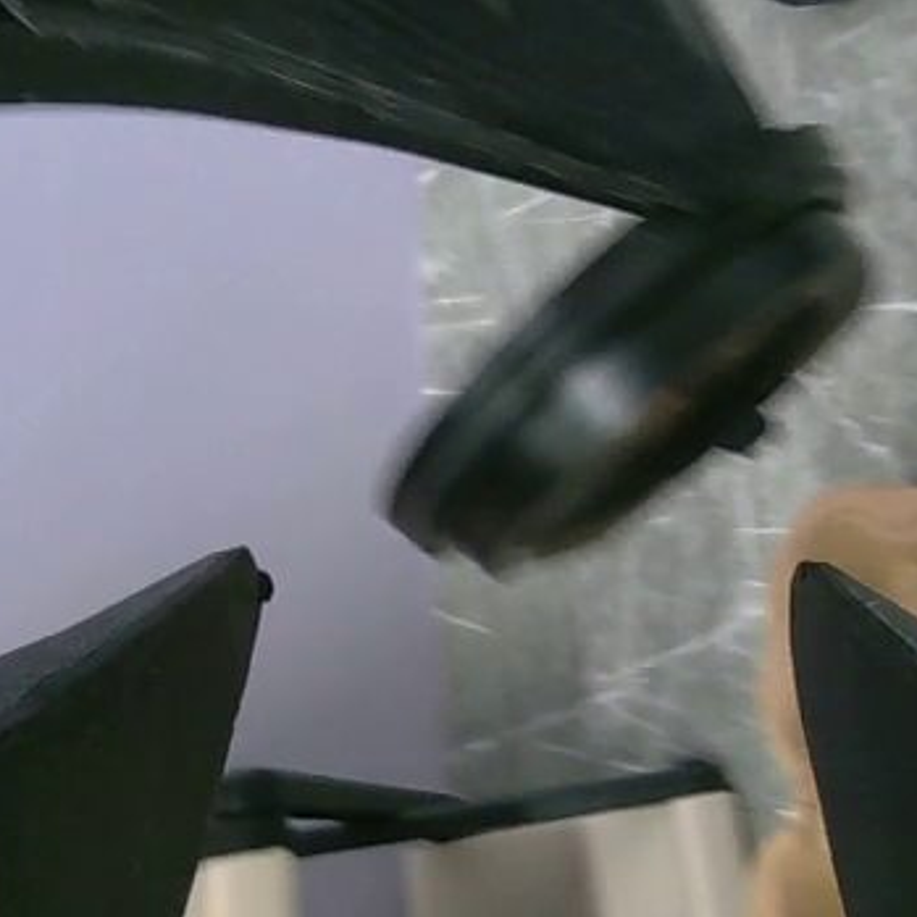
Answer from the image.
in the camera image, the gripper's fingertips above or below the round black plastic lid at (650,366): Below
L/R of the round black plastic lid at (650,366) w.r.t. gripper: Right
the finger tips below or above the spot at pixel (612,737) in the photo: Above
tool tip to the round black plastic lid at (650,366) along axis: 1.1cm
